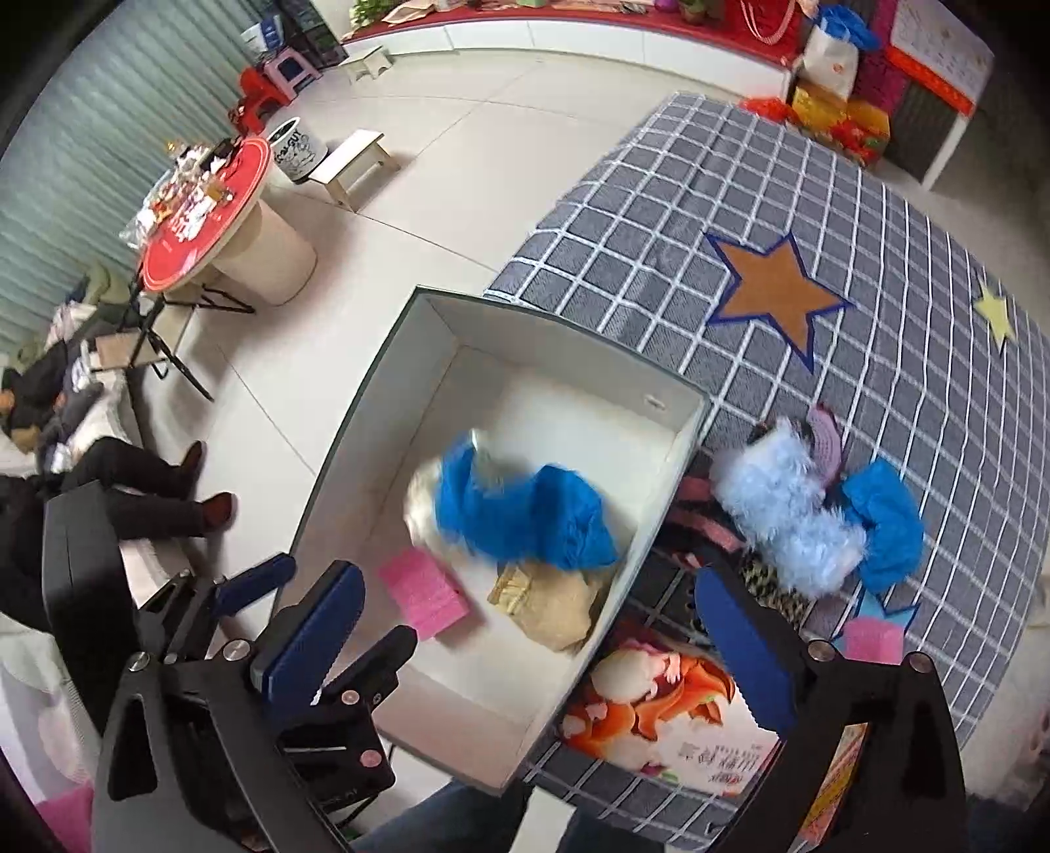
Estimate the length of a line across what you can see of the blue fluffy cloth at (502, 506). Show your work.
Actual span ~ 12.3 cm
Edge pixels: (438, 487), (611, 540)
Span in the image = sqrt((611 - 438)**2 + (540 - 487)**2) = 181 px
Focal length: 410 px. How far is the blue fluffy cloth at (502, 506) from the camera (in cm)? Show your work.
Depth = focal length * actual span / span in the image = 410 * 12.3 / 181 = 27.9 cm
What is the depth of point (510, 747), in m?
0.249
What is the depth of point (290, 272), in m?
1.137
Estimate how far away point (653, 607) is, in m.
0.285
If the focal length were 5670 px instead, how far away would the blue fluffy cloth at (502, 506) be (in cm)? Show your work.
Depth = focal length * actual span / span in the image = 5670 * 12.3 / 181 = 385.3 cm
